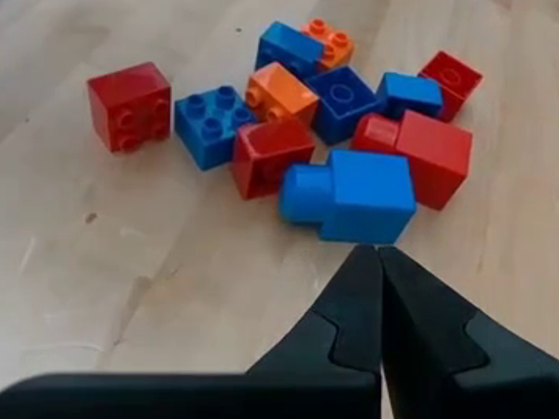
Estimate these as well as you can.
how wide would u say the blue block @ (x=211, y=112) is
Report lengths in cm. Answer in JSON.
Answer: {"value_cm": 3}
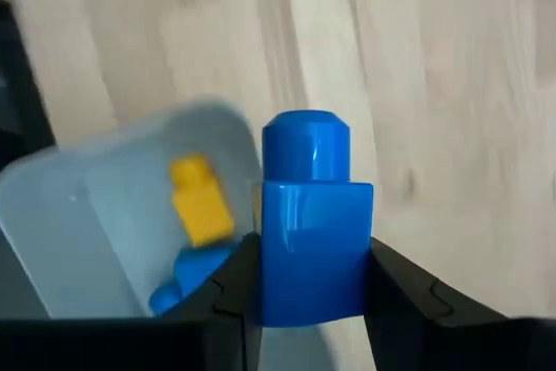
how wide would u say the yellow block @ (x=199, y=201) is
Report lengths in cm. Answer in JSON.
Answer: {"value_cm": 3}
